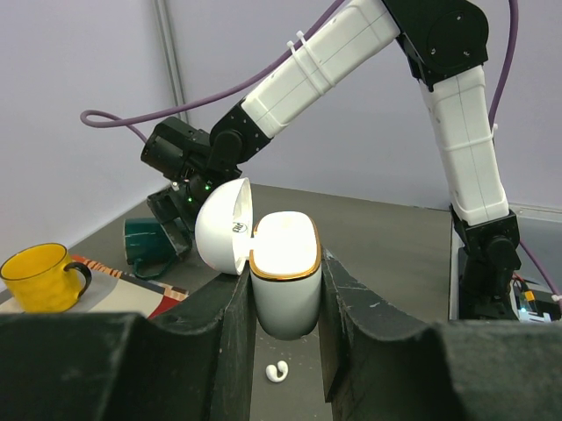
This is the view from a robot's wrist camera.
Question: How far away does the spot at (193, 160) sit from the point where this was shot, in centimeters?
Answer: About 43.7 cm.

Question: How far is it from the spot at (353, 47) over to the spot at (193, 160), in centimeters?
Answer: The distance is about 23.1 cm.

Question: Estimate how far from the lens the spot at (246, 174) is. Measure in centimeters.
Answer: Close to 98.9 cm.

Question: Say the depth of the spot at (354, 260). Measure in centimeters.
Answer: Maybe 61.3 cm.

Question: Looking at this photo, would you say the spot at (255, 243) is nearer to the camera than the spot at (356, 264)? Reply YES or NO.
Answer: YES

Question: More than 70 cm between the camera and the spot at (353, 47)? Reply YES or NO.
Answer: NO

